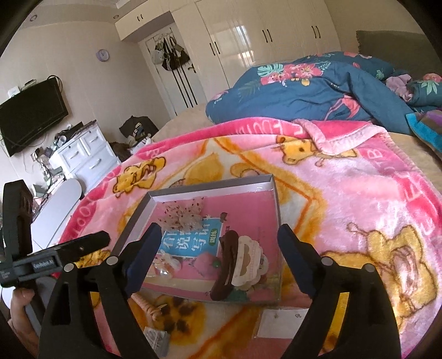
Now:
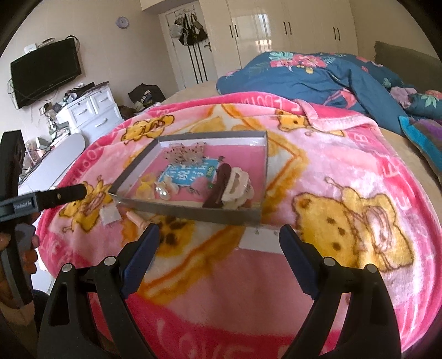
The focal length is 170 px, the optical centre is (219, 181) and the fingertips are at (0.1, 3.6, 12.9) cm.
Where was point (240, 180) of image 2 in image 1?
[250, 254]
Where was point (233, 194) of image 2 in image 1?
[244, 277]
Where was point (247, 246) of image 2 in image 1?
[266, 334]
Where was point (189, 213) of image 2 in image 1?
[196, 299]
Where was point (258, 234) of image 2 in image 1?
[278, 318]
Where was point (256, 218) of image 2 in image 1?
[274, 303]
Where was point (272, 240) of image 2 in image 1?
[294, 324]
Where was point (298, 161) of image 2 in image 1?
[314, 208]
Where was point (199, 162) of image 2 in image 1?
[199, 228]
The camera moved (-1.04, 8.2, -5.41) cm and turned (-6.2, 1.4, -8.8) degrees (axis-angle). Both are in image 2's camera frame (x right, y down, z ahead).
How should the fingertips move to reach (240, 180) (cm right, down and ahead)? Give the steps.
In image 1: (250, 254)
Lens distortion: too large to triangulate
Depth: about 27.5 cm
Right of the camera: about 3.3 cm
Down from the camera: about -0.3 cm
Offset = (right, down, depth) - fingertips = (3.3, -0.3, 27.5) - (0.1, 3.6, 12.9) = (3.2, -3.9, 14.6) cm
If I closed now, would that point be between the fingertips? no
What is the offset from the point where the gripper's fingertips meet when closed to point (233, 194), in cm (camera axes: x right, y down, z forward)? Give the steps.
In image 1: (244, 277)
Lens distortion: too large to triangulate
Depth: about 25.4 cm
Right of the camera = (x - centre x) * depth / focal length = (233 - 219) * 25.4 / 170 = 2.1 cm
Down from the camera = (y - centre y) * depth / focal length = (194 - 181) * 25.4 / 170 = 1.9 cm
Offset = (right, down, depth) - fingertips = (2.1, 1.9, 25.4) - (0.1, 3.6, 12.9) = (2.0, -1.7, 12.5) cm
If I closed now, would that point be between the fingertips? no
